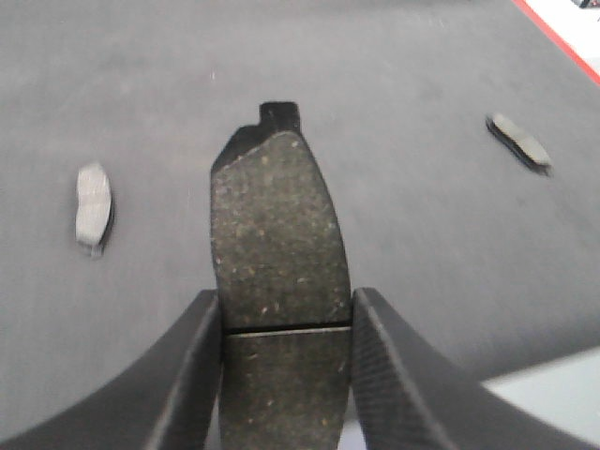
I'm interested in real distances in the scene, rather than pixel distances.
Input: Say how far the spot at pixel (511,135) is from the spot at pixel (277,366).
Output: roughly 24.3 in
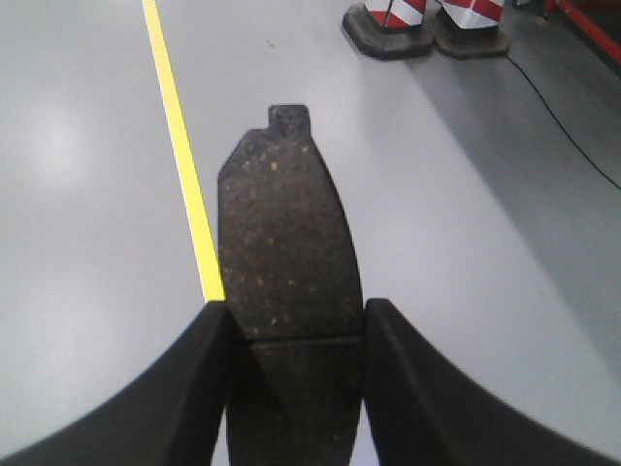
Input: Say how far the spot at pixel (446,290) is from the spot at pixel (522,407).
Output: roughly 13.5 in
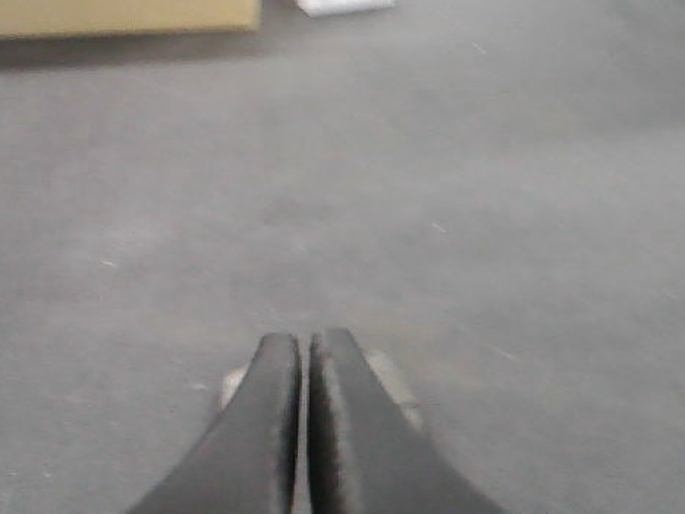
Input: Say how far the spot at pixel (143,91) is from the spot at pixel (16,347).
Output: roughly 17.3 in
